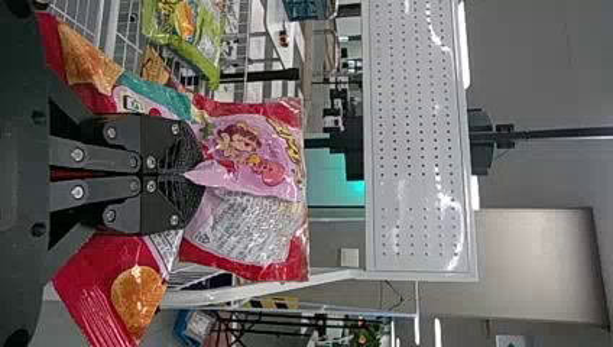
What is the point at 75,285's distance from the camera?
146mm

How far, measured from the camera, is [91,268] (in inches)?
5.87
